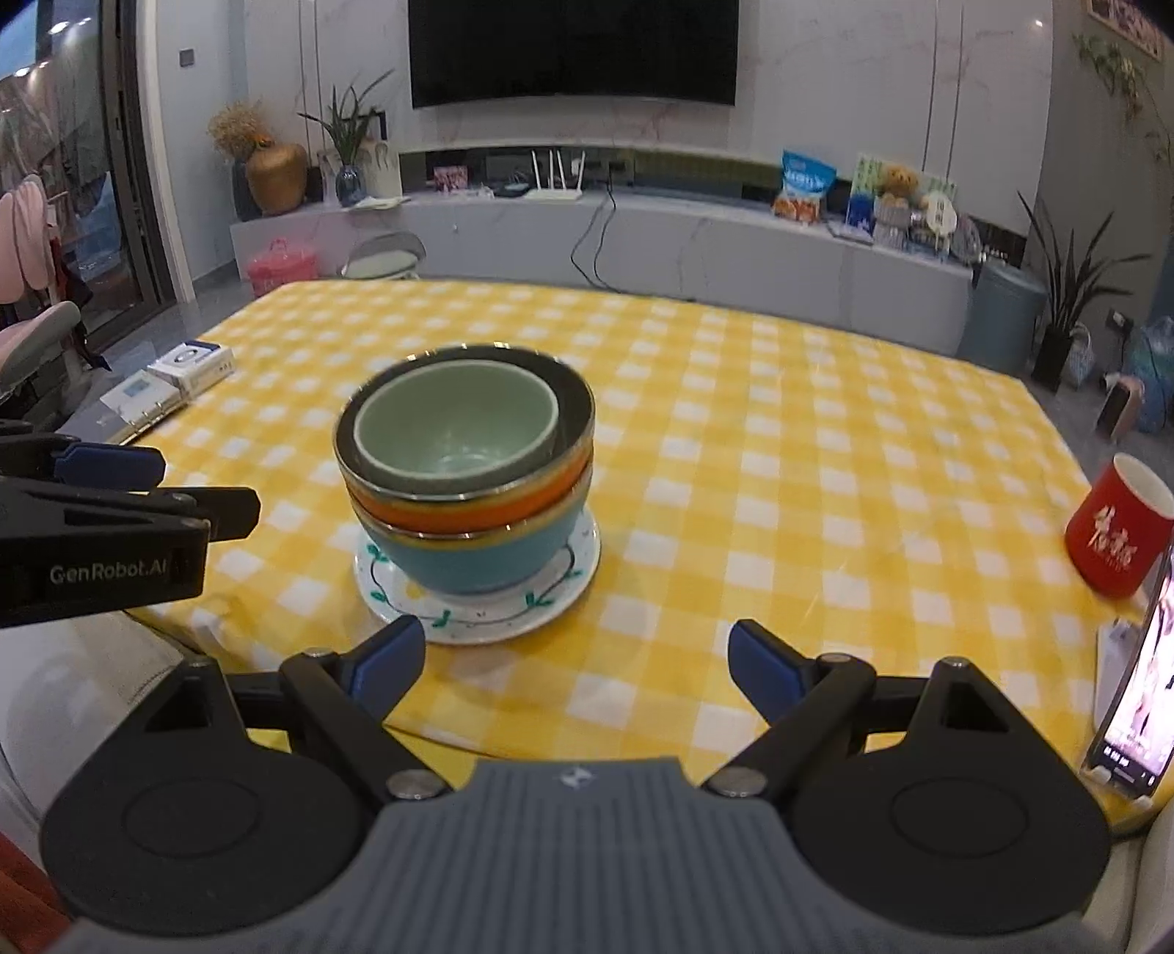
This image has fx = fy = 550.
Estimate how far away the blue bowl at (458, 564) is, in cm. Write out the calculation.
Physical size: about 8.9 cm
Edges: (381, 550), (575, 523)
Size in the image = sqrt((575 - 381)^2 + (550 - 523)^2) = 196 px
Distance from the camera = focal length * physical size / size in the image = 550 * 8.9 / 196 = 25.0 cm
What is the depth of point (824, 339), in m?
0.578
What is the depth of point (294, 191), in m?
1.903
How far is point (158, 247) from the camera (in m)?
1.810
